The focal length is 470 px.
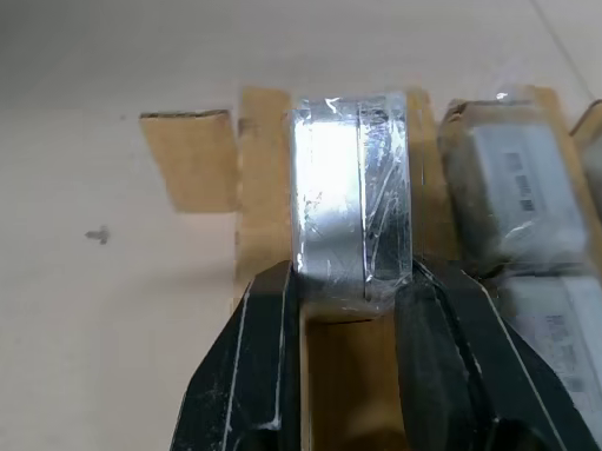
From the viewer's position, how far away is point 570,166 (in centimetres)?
13.4

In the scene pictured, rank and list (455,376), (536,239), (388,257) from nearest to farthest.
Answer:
(455,376) → (388,257) → (536,239)

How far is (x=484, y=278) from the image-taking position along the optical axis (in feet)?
0.399

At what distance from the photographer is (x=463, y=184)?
135mm

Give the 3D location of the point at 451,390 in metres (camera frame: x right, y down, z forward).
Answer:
(0.020, 0.022, 0.060)

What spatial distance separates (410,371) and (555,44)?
0.667ft

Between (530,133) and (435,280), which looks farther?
(530,133)

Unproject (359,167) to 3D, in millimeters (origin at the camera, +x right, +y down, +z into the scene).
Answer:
(11, -11, 90)

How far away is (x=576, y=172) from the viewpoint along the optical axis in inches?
5.24

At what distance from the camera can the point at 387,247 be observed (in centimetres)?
8.7

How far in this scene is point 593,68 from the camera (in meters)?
0.211

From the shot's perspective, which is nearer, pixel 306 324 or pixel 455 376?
pixel 455 376

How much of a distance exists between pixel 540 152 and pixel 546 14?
0.132 m

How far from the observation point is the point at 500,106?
0.457ft

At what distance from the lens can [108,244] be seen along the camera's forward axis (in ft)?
0.532

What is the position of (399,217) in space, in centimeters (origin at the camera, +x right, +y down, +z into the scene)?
(1.9, -0.2, 8.8)

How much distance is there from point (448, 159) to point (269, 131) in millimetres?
55

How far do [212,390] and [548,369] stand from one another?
0.045 metres

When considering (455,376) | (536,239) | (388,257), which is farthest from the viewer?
(536,239)

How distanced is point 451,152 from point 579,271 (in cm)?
4.8

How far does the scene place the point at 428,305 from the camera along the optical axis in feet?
0.252

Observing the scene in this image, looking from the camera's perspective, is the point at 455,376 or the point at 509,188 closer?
the point at 455,376

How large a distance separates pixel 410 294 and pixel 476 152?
0.067 meters
